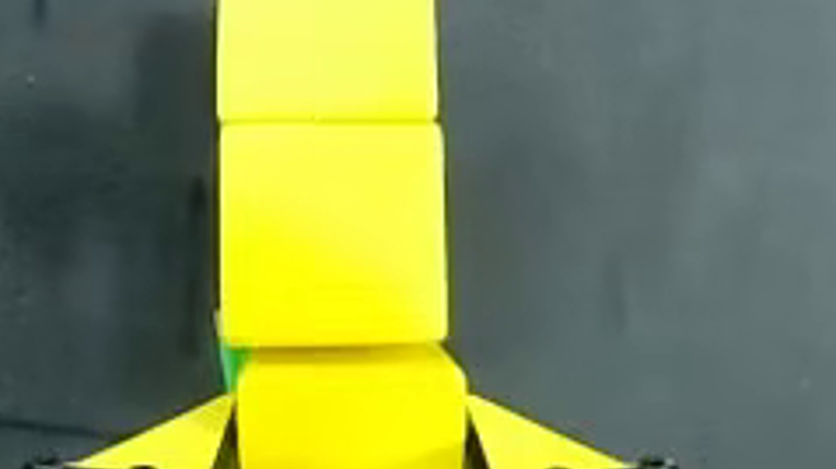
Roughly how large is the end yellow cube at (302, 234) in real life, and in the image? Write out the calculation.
Physical size ≈ 2.9 cm
Opposite edges: (222, 234), (442, 234)
Size in pixels = 442 − 222 = 220 px
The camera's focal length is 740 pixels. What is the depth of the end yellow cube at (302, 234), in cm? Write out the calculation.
Depth = focal length × physical size / size in pixels = 740 × 2.9 / 220 = 9.8 cm
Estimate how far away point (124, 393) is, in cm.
17.5
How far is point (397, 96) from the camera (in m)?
0.100
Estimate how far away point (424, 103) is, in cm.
10.0
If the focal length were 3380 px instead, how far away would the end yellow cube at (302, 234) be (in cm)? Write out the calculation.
Depth = focal length × physical size / size in pixels = 3380 × 2.9 / 220 = 44.6 cm
